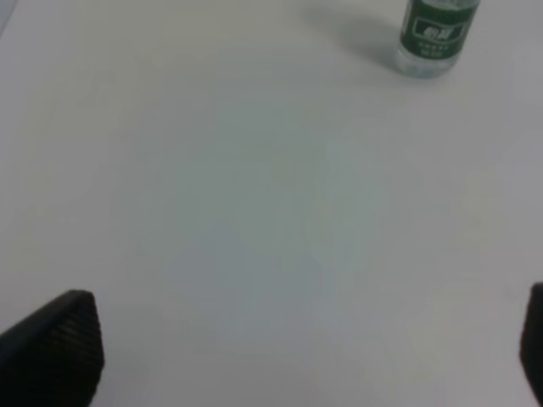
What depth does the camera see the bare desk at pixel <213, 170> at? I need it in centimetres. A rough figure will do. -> 41 centimetres
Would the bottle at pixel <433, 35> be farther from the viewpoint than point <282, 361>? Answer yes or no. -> yes
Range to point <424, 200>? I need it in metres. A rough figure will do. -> 0.40 metres
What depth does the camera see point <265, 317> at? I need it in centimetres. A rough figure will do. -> 34 centimetres
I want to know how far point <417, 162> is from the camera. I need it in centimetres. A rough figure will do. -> 43 centimetres
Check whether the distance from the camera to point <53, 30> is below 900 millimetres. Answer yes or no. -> yes
